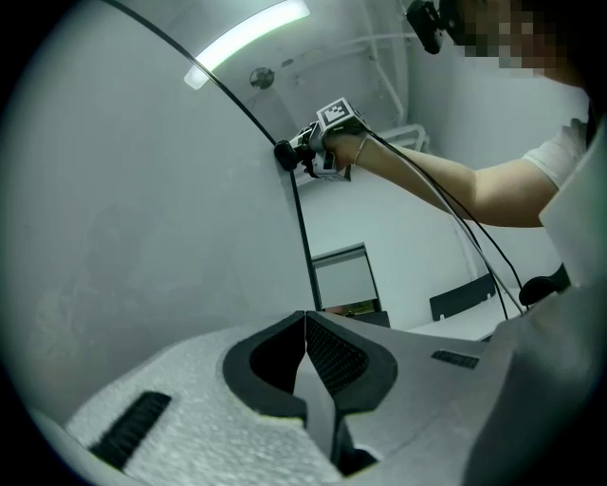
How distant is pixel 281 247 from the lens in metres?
0.218

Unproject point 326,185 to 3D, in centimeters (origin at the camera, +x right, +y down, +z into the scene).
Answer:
(34.0, -84.6, 198.7)

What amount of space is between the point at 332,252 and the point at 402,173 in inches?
61.39

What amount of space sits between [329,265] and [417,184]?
169.6cm

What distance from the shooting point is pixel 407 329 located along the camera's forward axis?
3.679 feet

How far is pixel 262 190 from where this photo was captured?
0.213 meters

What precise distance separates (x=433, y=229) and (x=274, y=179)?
180.4 cm

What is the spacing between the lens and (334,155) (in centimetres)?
25.7

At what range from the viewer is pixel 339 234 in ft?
5.729

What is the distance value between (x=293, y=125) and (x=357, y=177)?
119.8 cm

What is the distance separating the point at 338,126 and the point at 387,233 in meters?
1.559

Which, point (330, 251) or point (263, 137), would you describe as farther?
point (330, 251)

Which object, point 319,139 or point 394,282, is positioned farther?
point 394,282

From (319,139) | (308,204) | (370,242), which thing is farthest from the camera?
(308,204)

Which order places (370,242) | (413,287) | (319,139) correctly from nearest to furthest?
(319,139) → (413,287) → (370,242)

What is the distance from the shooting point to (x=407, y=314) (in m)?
1.172

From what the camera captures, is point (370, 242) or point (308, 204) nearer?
point (370, 242)

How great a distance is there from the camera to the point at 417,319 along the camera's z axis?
1104 millimetres

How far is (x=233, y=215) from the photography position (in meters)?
0.146

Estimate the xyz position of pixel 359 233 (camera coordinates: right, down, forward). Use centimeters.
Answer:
(67.5, -12.6, 164.1)

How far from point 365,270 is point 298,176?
148.8 cm

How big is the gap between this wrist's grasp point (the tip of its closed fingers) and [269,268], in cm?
8.8

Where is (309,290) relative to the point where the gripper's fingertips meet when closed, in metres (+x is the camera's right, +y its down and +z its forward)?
(0.004, 0.036, 0.150)

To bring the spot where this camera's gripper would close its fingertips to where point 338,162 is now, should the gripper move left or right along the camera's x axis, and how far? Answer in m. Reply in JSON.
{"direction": "right", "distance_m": 0.063}

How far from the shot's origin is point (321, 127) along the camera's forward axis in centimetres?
23.4

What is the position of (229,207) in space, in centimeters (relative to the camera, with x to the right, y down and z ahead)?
(-8.0, -4.0, 14.4)

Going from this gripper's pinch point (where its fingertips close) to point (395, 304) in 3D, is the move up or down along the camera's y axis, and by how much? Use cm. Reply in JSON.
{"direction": "down", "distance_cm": 57.3}
